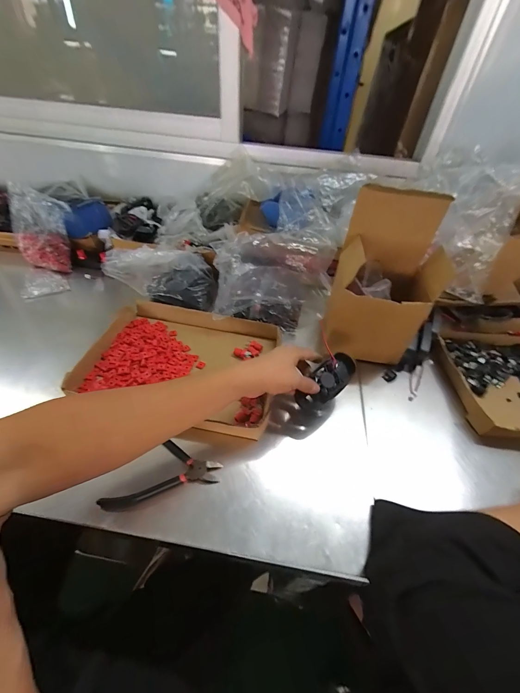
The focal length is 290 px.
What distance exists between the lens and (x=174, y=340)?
552 mm

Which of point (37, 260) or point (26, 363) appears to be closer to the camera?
point (37, 260)

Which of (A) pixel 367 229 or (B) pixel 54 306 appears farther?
(B) pixel 54 306

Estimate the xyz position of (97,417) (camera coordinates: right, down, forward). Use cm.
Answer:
(-16.3, 7.2, 28.9)

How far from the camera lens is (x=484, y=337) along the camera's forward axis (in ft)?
2.01

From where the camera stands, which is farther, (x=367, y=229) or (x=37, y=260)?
(x=37, y=260)

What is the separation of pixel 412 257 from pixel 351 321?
0.16 meters

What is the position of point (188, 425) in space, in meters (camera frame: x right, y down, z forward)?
(-0.084, 0.093, 0.337)

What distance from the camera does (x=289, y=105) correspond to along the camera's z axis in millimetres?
892

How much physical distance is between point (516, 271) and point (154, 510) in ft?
2.69

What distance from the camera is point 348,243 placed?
0.53 meters

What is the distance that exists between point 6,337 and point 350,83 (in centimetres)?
110.3

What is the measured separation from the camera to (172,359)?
0.52 metres

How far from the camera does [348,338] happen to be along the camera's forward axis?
1.770 ft

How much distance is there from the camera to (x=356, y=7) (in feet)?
2.16

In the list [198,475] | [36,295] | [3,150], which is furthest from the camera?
[3,150]

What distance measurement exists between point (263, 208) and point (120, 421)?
0.64 m

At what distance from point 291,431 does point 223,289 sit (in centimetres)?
29.9

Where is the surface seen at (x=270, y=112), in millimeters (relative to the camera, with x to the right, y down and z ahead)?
(31, -698, 859)

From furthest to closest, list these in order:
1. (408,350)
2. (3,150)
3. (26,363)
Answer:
(3,150) > (26,363) > (408,350)

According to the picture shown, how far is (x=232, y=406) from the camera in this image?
465mm

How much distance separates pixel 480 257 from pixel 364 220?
26.2cm

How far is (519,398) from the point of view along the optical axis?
51.8cm
